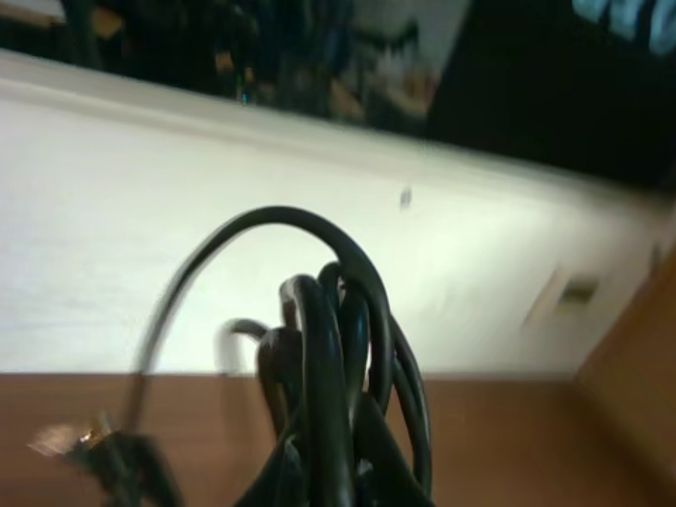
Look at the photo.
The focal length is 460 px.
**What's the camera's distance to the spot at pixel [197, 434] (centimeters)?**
59.8 centimeters

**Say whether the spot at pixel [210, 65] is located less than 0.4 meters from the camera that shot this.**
No

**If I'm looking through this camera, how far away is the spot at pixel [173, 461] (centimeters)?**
55.7 centimeters

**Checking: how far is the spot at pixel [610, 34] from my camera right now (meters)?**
0.612 meters

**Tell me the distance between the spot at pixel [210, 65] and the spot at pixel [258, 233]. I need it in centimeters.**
20.0 centimeters

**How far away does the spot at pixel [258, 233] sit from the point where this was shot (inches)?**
22.7 inches

